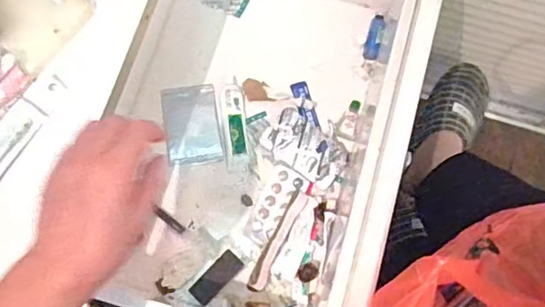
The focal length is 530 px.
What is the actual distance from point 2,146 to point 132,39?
14.9 centimetres

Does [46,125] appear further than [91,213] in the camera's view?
Yes

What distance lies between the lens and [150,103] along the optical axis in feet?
2.165

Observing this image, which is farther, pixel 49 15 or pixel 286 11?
pixel 286 11

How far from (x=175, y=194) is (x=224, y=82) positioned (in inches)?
6.09

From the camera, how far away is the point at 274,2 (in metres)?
0.701

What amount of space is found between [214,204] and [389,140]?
227 mm

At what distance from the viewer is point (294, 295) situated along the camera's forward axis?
604 mm

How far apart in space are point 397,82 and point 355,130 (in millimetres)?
121

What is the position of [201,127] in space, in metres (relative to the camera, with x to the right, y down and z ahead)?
(-0.088, -0.032, 0.654)

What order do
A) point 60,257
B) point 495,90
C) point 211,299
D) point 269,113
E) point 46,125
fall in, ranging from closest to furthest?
point 60,257, point 46,125, point 211,299, point 269,113, point 495,90

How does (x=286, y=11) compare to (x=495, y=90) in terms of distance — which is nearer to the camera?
(x=286, y=11)

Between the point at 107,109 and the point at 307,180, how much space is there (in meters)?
0.254

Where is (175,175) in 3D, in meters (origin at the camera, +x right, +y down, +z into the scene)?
(-0.117, 0.027, 0.637)

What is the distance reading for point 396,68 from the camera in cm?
54.7

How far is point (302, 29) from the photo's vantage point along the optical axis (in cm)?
69.7

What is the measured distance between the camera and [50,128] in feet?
1.519

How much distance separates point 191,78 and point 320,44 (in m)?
0.174

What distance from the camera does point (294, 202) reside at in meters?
0.622

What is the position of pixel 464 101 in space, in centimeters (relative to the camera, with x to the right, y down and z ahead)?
(32.2, -8.7, 88.7)

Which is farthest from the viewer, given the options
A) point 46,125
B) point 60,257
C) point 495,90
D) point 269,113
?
point 495,90

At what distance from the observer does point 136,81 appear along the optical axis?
662 mm

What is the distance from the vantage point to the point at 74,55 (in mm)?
484
